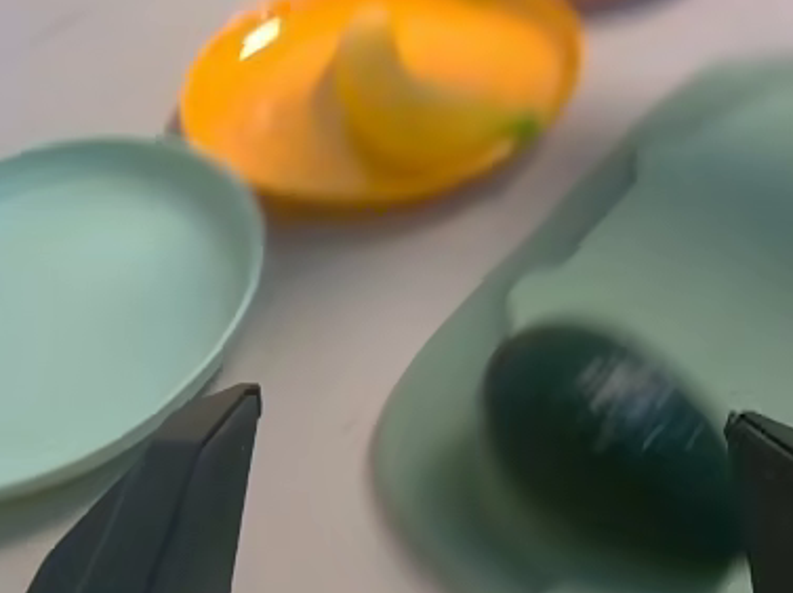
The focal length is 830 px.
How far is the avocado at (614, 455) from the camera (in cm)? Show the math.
Actual span ≈ 5.0 cm
Edge pixels: (575, 524), (664, 369)
Apparent span = √((664 - 575)² + (524 - 369)²) = 179 px
Distance = focal length · actual span / apparent span = 830 · 5.0 / 179 = 23.2 cm
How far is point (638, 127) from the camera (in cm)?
37.6
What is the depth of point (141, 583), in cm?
8.1
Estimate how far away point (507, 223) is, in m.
0.356
